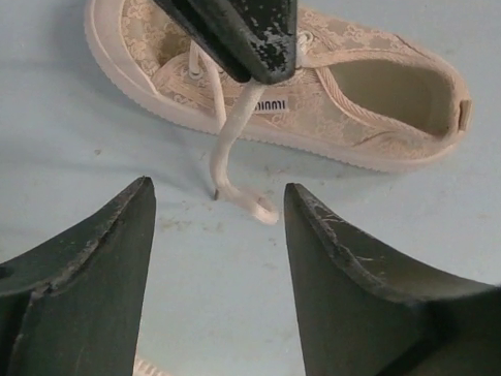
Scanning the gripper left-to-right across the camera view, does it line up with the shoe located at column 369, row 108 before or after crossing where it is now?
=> after
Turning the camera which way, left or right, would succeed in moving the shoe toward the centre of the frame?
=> right
